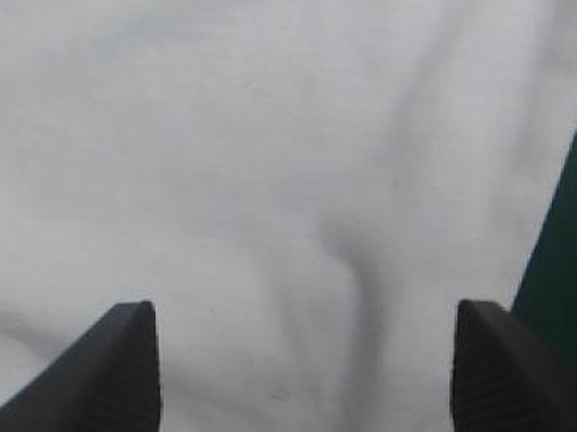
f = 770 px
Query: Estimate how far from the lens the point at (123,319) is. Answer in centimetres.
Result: roughly 11.2 centimetres
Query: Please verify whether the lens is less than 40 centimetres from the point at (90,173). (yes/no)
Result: yes
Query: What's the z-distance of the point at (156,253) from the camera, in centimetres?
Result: roughly 20.4 centimetres
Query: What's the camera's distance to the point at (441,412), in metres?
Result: roughly 0.183 metres
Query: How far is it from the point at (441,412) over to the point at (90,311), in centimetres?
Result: roughly 9.7 centimetres
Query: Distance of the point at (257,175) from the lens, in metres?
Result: roughly 0.189 metres
